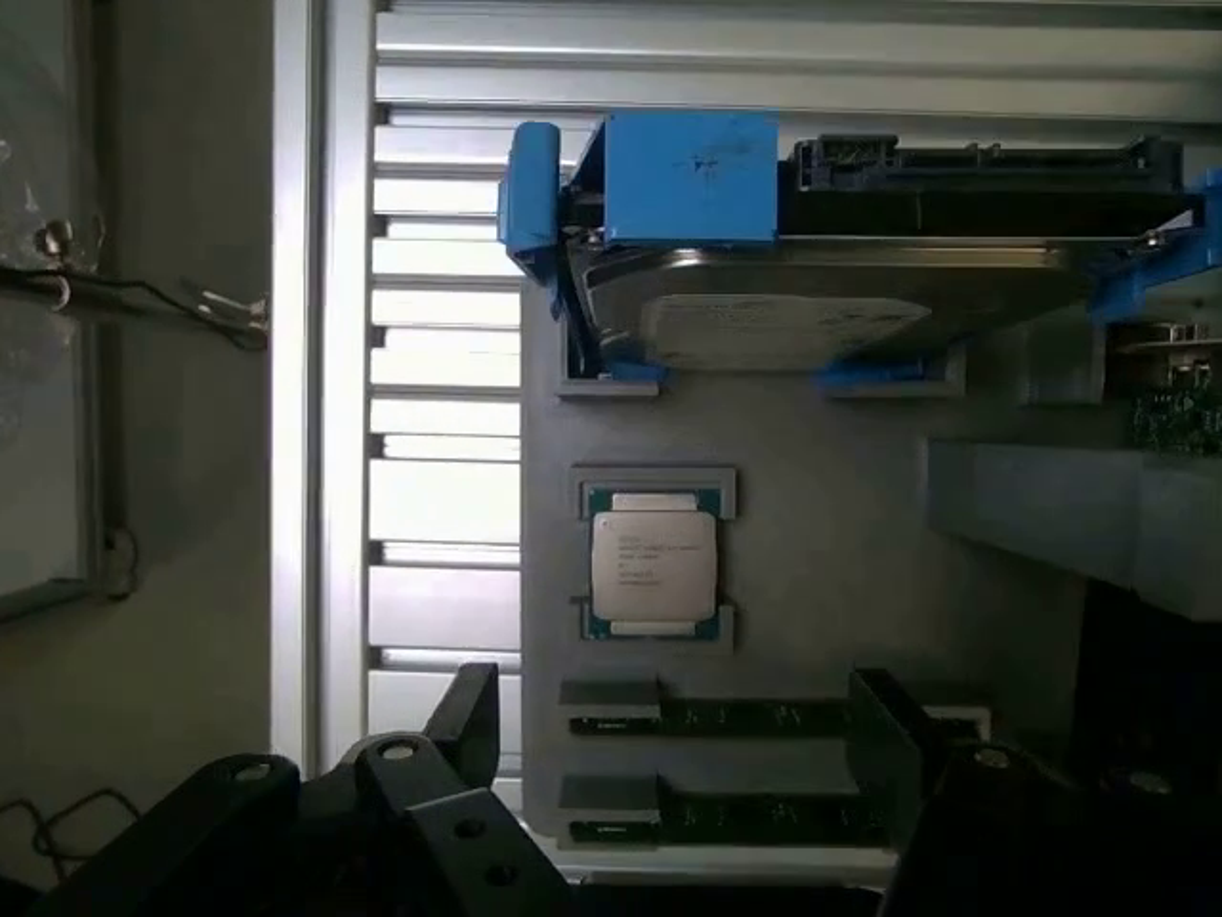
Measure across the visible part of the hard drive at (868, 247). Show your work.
True size ≈ 10.1 cm
Edges: (575, 284), (1190, 207)
Apparent size = √((1190 - 575)² + (284 - 207)²) = 620 px
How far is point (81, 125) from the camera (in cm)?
100.4
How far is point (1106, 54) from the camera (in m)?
0.265
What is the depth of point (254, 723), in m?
1.133
